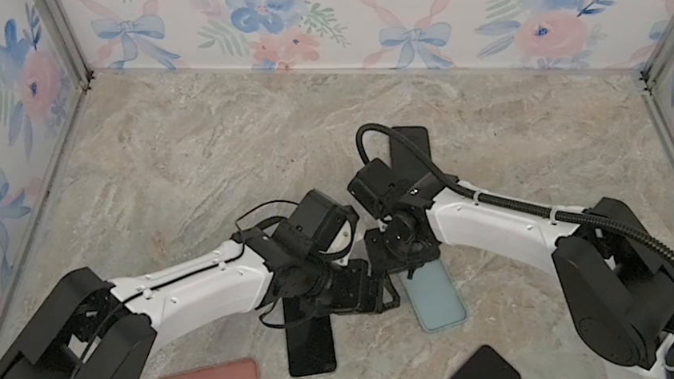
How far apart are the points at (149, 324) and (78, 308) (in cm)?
5.6
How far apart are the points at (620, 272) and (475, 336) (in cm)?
37.3
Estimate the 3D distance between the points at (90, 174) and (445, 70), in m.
0.730
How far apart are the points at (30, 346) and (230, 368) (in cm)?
43.9
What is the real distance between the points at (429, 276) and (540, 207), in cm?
40.0
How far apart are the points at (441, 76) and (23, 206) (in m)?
0.831
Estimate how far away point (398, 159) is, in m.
1.096
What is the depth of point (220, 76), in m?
1.233
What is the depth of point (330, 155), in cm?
110.5
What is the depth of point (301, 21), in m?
1.179
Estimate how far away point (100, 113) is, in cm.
116.8
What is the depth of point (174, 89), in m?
1.207
